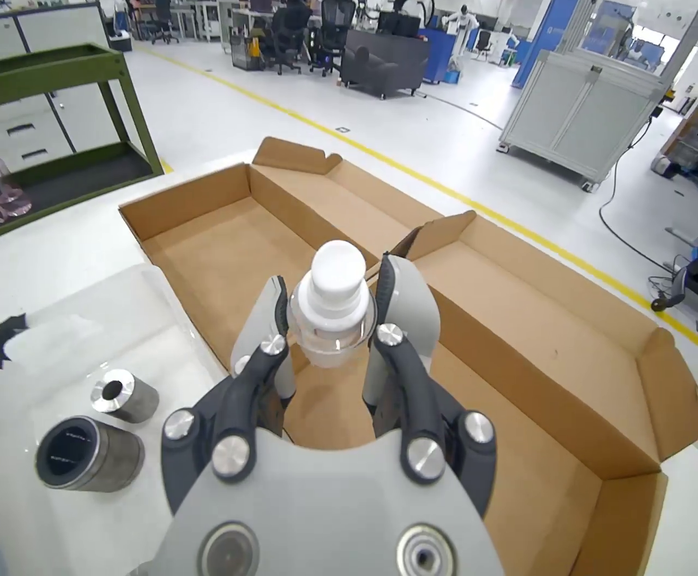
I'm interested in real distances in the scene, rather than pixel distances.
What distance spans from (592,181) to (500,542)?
2.673m

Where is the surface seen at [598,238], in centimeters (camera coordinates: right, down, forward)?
(164.8, -25.1, 154.3)

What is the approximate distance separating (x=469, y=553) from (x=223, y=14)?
5.855 metres

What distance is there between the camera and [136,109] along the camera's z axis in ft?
2.183

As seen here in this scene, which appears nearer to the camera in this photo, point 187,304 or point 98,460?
point 98,460

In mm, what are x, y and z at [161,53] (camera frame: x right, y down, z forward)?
(-2882, -3633, 3916)

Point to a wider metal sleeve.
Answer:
(88, 454)

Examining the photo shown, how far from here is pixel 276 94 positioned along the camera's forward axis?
9.256 feet

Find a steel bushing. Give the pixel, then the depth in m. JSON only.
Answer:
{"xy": [124, 395], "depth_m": 0.222}

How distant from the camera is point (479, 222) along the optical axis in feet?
1.482

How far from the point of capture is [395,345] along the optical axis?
0.085 metres

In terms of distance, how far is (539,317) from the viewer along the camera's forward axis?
32.7cm

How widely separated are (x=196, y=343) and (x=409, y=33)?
375.6cm

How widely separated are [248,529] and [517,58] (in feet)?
23.260

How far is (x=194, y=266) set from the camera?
1.241ft

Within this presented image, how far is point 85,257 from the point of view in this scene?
0.381m

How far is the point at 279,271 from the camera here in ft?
1.259

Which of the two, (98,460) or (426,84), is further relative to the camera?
(426,84)

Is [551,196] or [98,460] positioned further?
[551,196]
